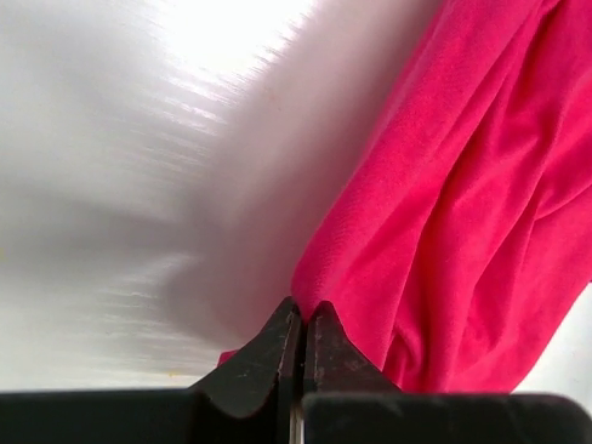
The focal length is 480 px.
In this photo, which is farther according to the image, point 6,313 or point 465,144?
point 465,144

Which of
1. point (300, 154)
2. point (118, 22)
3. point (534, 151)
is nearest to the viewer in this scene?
point (118, 22)

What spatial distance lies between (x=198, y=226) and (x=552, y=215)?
17.4 cm

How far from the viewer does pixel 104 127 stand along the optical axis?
0.432ft

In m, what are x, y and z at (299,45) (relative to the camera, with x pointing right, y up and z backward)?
(0.001, 0.053, -0.146)

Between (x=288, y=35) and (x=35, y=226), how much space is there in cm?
8.9

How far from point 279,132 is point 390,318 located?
80mm

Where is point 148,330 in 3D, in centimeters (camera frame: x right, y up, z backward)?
(-5.0, -3.7, -16.4)

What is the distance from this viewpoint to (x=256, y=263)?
0.173 meters

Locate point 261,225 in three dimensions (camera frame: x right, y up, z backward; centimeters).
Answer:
(-1.2, -0.1, -16.7)

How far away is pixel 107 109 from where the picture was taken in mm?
130

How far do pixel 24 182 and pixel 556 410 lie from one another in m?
0.134

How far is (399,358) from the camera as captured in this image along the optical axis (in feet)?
0.647

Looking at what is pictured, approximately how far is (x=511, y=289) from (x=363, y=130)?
0.361 ft

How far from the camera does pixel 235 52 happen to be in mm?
139

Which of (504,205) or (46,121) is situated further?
(504,205)

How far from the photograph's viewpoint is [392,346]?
196 mm

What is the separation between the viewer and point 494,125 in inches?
7.05

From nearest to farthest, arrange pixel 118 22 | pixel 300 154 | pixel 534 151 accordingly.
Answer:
1. pixel 118 22
2. pixel 300 154
3. pixel 534 151

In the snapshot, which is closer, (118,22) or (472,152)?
(118,22)

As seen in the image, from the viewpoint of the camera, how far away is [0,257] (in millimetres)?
133

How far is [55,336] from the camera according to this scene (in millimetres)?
149
